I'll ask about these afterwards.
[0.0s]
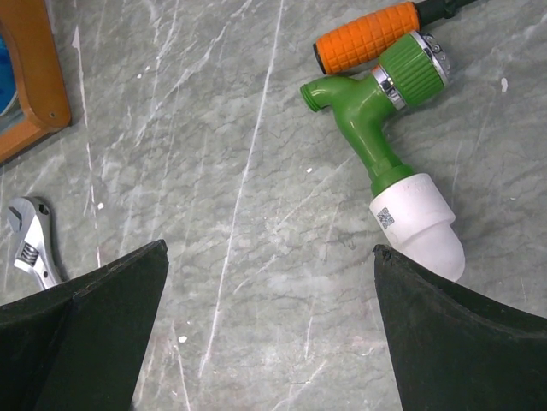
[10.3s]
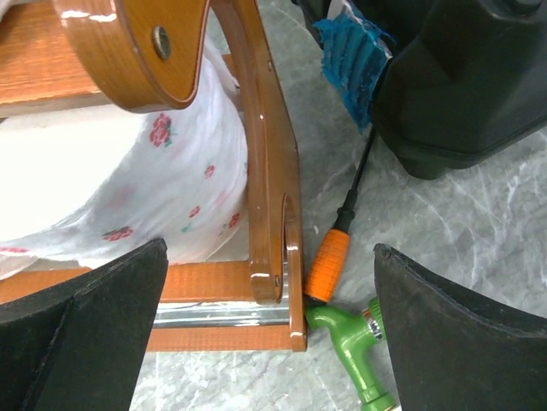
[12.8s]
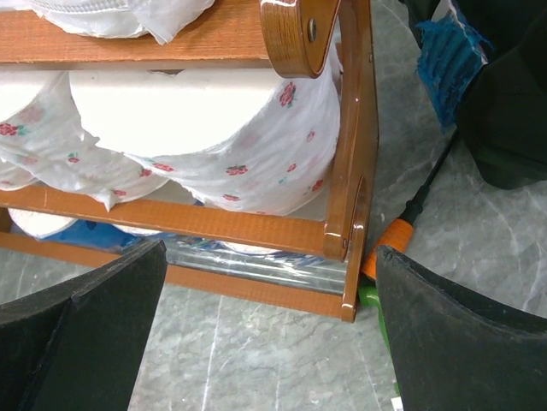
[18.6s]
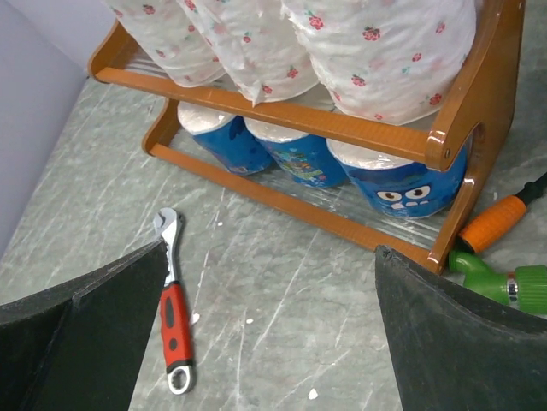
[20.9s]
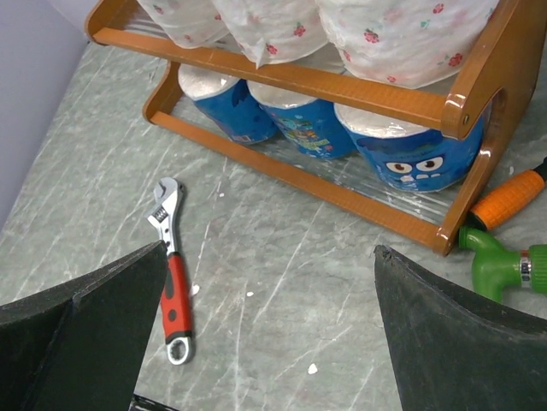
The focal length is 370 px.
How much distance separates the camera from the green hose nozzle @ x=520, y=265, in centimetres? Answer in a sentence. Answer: The green hose nozzle @ x=520, y=265 lies at roughly 28 cm from the camera.
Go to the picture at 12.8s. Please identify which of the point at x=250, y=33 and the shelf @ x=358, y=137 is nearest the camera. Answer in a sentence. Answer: Comparing the point at x=250, y=33 and the shelf @ x=358, y=137, the smaller distance from the camera belongs to the point at x=250, y=33.
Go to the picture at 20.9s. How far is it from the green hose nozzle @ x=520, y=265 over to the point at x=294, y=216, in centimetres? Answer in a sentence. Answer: The 3D distance between the green hose nozzle @ x=520, y=265 and the point at x=294, y=216 comes to 23 cm.
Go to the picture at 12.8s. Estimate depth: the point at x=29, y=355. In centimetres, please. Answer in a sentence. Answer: The distance between the lens and the point at x=29, y=355 is 7 cm.
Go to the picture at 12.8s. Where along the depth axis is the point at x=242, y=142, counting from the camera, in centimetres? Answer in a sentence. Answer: The range from the camera to the point at x=242, y=142 is 14 cm.
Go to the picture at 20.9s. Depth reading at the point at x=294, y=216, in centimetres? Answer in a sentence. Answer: From the lens, the point at x=294, y=216 is about 43 cm away.
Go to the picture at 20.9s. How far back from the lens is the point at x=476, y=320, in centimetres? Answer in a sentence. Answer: The camera sees the point at x=476, y=320 at a depth of 7 cm.
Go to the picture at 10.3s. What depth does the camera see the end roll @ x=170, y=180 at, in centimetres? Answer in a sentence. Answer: Looking through the camera, the end roll @ x=170, y=180 is about 12 cm away.
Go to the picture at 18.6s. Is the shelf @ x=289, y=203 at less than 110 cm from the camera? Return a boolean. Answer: True
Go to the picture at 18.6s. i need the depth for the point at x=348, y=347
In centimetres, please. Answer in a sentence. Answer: The estimated depth of the point at x=348, y=347 from the camera is 36 cm.
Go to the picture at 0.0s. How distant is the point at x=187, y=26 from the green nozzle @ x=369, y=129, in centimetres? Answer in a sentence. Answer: The point at x=187, y=26 lies at a distance from the green nozzle @ x=369, y=129 of about 19 cm.
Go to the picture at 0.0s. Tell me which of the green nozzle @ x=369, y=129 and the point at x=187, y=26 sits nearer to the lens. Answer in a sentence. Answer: The green nozzle @ x=369, y=129 and the point at x=187, y=26 differ in depth, and the closer of them is the green nozzle @ x=369, y=129.
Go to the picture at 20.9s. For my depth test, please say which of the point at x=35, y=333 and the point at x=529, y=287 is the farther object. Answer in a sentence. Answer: Between the point at x=529, y=287 and the point at x=35, y=333, the one that lies farther from the camera is the point at x=529, y=287.
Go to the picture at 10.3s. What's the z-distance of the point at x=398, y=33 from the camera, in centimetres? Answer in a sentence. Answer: The z-distance from the camera to the point at x=398, y=33 is 22 cm.
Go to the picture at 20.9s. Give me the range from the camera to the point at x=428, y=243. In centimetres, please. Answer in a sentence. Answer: The image puts the point at x=428, y=243 at a depth of 32 cm.
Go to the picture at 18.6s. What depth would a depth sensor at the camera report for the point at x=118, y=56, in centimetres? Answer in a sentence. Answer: The scene depth at the point at x=118, y=56 is 52 cm.
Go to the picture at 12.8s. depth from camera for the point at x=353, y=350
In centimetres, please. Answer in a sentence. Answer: From where the picture was taken, the point at x=353, y=350 is about 35 cm away.
